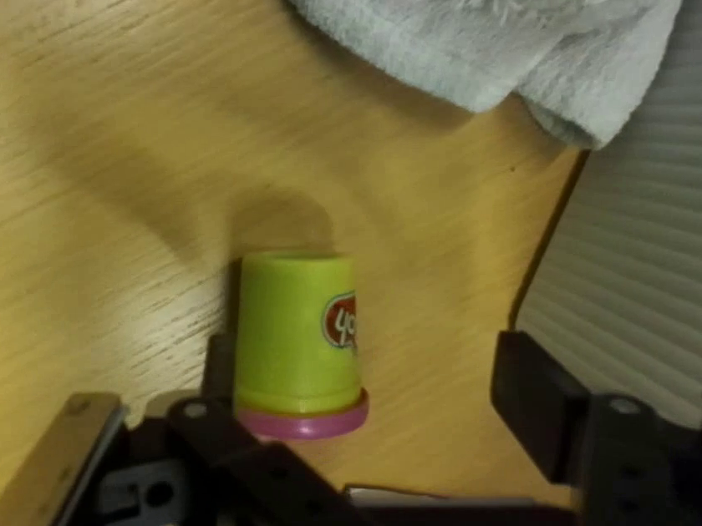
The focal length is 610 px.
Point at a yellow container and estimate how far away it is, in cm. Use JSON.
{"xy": [297, 335], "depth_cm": 18.4}
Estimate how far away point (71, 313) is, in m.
0.211
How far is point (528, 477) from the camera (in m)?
0.278
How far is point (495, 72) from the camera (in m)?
0.192
